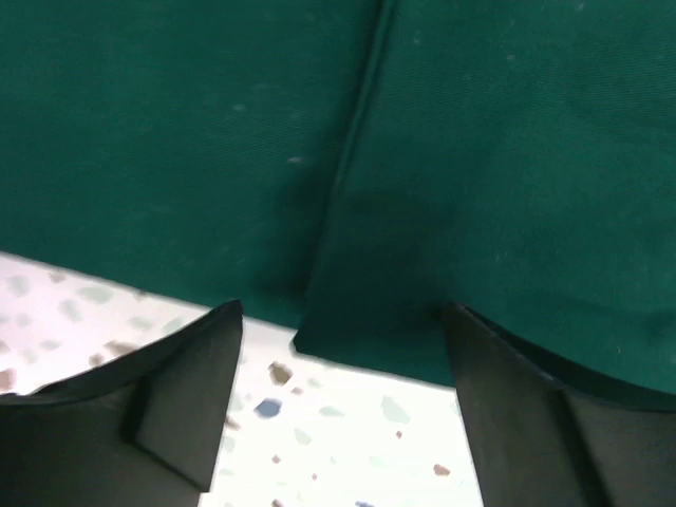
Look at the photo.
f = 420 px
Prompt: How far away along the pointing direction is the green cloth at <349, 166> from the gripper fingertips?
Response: 29 mm

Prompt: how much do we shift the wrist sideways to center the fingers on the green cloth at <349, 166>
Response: 2 mm right

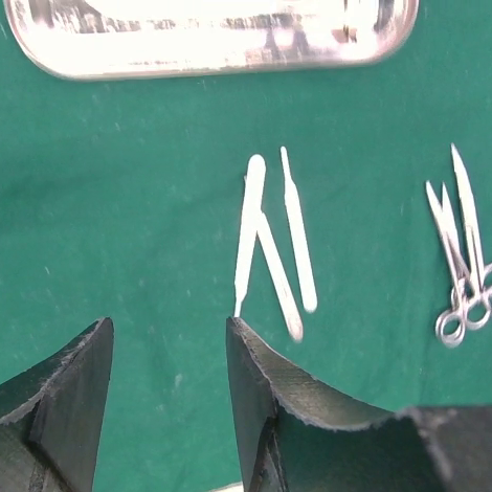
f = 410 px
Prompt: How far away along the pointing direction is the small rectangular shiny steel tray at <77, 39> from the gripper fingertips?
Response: 169 mm

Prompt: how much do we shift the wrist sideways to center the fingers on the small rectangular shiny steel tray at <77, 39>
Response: 57 mm left

